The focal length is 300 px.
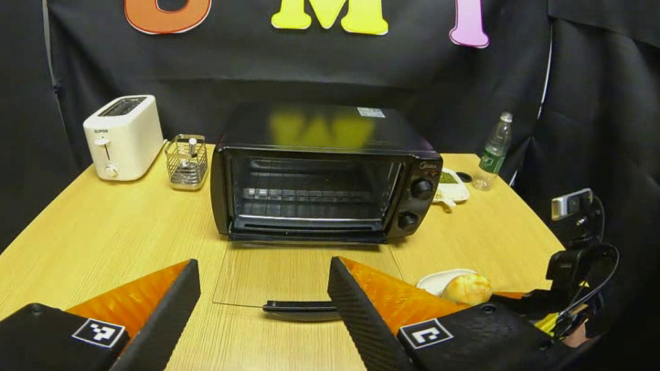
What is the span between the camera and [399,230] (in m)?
0.462

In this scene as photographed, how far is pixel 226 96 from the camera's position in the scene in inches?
28.41

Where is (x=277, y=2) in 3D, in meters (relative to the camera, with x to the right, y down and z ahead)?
(-0.118, -0.547, 0.622)

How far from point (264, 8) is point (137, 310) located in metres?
0.801

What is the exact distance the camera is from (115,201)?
1.469 feet

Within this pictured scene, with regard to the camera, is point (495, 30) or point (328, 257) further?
point (495, 30)

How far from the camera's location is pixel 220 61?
0.669m

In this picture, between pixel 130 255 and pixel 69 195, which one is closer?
pixel 130 255

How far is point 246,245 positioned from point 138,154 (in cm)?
31.8

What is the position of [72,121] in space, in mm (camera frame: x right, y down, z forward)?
(-775, -190, 613)

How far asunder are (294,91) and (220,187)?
19.12 inches

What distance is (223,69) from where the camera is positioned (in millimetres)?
682

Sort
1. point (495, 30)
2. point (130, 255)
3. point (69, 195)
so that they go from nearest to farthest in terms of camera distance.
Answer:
point (130, 255), point (69, 195), point (495, 30)

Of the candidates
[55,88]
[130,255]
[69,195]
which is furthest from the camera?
[55,88]

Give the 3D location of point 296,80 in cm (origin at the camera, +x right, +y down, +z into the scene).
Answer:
(-8.4, -32.1, 74.1)

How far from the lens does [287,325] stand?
0.335m

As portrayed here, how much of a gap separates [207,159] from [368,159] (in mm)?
372

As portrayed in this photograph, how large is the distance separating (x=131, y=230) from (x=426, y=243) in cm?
50.4

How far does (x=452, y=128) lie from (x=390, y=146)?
2.000 feet

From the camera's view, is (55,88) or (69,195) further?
(55,88)

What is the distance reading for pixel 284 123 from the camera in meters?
0.423

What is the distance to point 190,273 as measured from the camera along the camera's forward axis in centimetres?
12.7

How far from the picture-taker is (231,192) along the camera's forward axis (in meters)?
0.392
